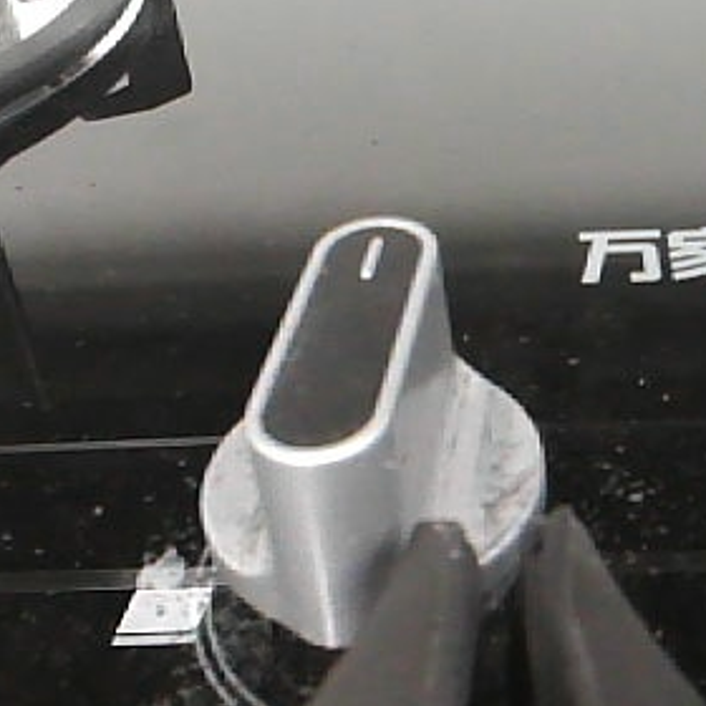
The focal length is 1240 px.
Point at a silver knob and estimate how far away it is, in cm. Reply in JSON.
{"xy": [354, 397], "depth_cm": 13.7}
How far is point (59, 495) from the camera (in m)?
0.185
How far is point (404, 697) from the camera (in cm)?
8.2
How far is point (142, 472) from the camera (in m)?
0.187
